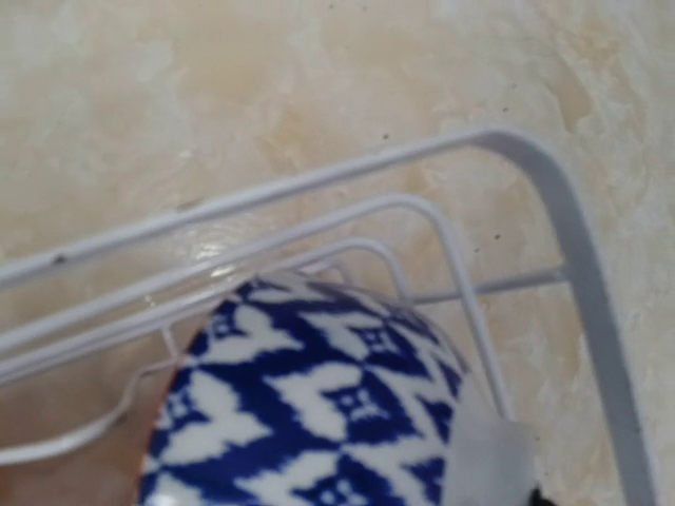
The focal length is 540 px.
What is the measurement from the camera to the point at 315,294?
0.341ft

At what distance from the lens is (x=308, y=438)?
0.08 meters

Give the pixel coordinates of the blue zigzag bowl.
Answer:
(316, 422)

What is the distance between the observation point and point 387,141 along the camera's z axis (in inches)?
8.65

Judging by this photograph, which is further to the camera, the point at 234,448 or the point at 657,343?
the point at 657,343

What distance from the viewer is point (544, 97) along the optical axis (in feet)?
0.83

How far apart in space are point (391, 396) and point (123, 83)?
0.16 m

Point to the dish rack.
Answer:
(548,200)

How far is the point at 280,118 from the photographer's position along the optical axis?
0.675 feet

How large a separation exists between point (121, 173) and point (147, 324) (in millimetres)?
54

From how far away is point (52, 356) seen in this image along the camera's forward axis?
0.17 metres

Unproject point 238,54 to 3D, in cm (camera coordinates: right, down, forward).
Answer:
(-3.7, -7.8, 20.3)

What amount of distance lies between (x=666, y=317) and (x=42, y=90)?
0.32 metres

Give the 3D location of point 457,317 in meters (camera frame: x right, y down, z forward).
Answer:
(0.052, 0.027, 0.221)

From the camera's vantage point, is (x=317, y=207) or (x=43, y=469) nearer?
(x=43, y=469)

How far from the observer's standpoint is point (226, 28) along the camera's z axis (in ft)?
0.66

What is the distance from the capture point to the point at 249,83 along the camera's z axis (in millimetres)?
203

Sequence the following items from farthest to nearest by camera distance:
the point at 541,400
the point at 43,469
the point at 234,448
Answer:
the point at 541,400
the point at 43,469
the point at 234,448

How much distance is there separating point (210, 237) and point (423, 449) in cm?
12.9
